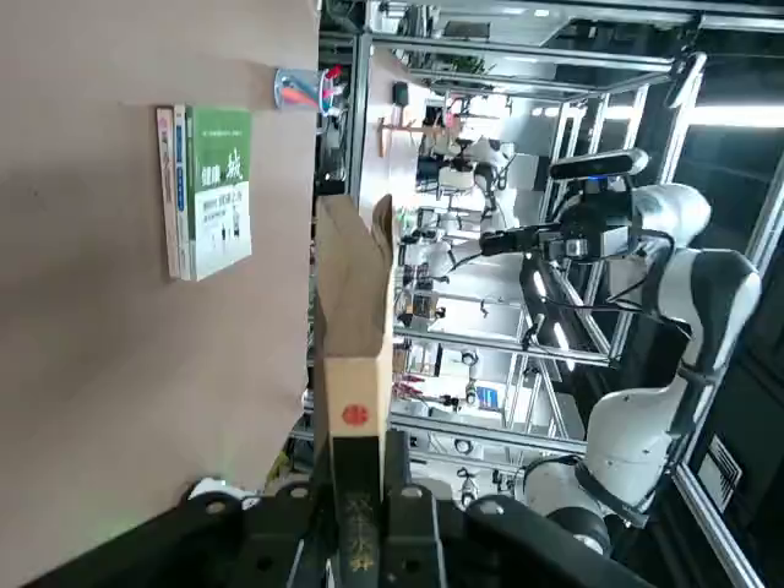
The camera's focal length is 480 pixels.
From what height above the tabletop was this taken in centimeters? Around 39.4 cm
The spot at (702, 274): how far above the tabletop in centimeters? Around 70.0 cm
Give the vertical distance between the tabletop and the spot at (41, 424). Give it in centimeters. Around 0.0 cm
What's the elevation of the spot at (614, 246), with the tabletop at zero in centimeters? Around 57.9 cm
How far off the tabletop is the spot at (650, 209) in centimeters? Around 63.2 cm
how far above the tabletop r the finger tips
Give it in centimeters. Around 37.7 cm
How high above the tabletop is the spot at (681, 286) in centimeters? Around 68.3 cm
